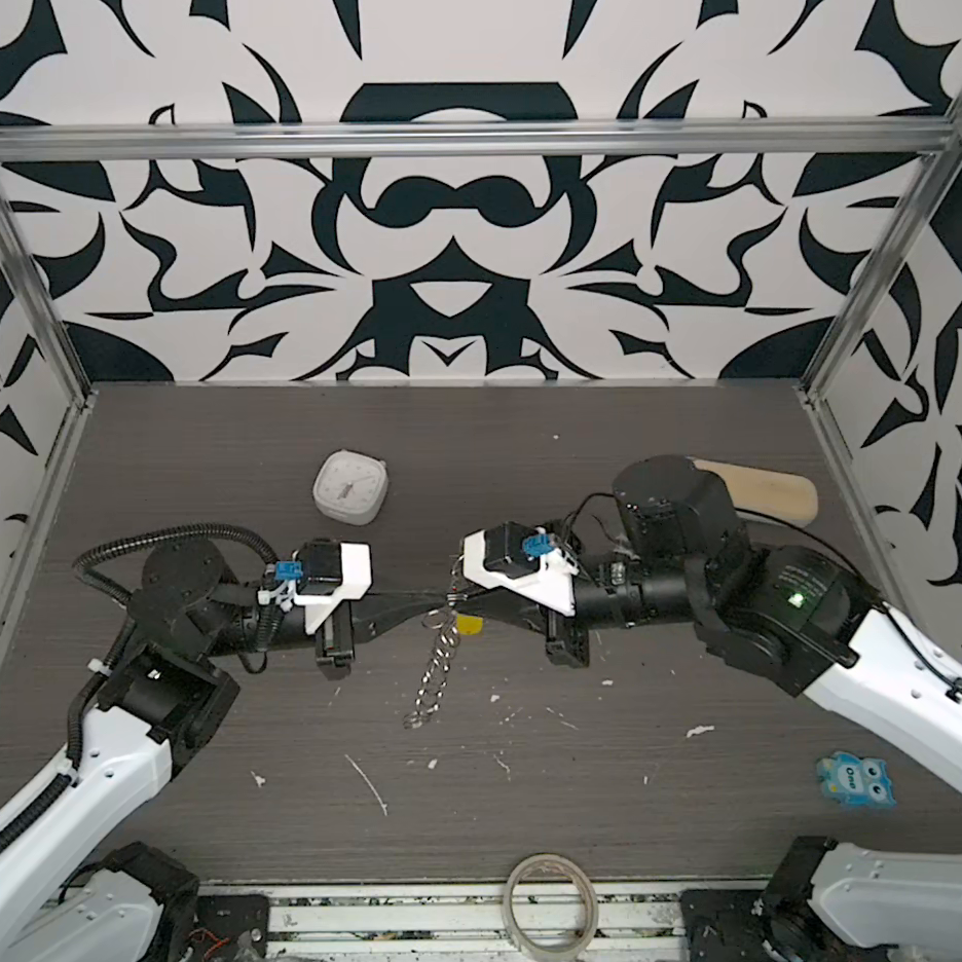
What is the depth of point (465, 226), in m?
1.061
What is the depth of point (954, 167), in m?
0.964
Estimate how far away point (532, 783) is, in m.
0.853
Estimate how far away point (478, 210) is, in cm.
105.1
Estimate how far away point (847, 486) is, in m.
1.167
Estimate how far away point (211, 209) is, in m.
1.031
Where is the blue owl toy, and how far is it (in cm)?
(866, 784), 83.3 cm
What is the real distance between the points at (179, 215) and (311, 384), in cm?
33.7
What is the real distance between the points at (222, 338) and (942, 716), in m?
1.021
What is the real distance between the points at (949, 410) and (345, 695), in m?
0.839
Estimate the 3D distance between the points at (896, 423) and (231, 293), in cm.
96.2
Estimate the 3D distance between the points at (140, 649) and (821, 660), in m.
0.472
